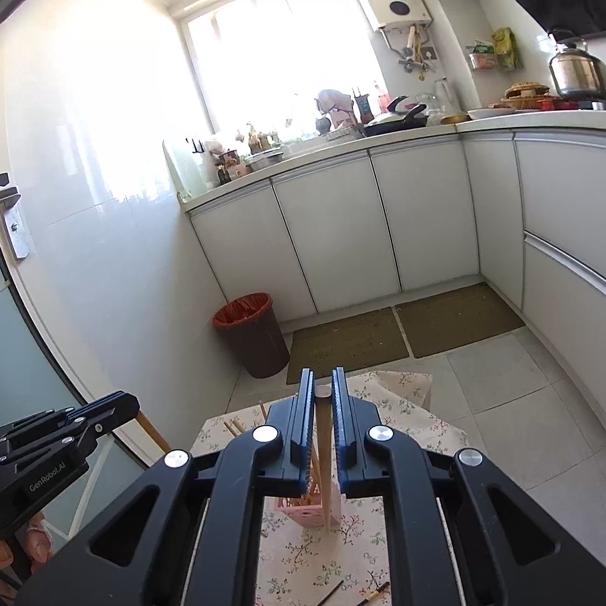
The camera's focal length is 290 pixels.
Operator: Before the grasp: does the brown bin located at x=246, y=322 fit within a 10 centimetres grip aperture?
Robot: No.
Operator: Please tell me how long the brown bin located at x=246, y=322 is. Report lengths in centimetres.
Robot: 36.7 centimetres or so.
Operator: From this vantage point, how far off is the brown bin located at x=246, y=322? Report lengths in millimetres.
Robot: It's roughly 1044 millimetres from the lens.
